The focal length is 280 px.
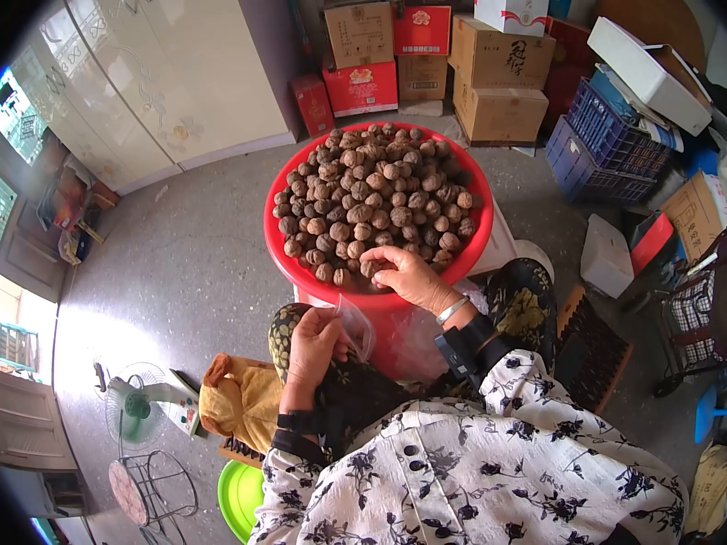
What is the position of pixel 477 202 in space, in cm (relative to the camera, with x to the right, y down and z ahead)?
(23.2, -14.6, 52.8)

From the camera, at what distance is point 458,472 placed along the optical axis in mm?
215

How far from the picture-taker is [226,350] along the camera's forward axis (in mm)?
1000

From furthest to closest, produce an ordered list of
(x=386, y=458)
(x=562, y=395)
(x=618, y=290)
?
(x=618, y=290) → (x=562, y=395) → (x=386, y=458)

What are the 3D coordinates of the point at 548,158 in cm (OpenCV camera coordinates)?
(93.4, -59.5, 111.6)

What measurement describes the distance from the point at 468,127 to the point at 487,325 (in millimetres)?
1157

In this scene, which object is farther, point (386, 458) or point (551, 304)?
point (551, 304)

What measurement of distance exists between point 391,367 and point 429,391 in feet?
0.323

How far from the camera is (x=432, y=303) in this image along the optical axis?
0.392m

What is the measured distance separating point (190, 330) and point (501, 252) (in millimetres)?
1238

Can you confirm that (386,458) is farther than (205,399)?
No

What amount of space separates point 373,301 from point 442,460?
1.061 ft

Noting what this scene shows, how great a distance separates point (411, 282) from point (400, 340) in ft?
0.710

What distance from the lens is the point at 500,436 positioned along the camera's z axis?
0.763 feet

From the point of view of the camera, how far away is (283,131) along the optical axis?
125.4 centimetres

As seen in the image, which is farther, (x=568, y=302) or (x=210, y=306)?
(x=210, y=306)

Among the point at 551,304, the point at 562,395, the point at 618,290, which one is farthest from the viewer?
the point at 618,290

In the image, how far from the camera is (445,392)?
0.474m

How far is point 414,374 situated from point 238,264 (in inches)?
35.83

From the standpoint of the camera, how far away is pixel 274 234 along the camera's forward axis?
0.552m

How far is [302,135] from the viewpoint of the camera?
1.414m

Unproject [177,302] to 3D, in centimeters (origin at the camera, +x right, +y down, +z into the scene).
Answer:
(-91.2, 14.0, 114.8)

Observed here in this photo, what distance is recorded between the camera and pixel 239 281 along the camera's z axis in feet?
3.581
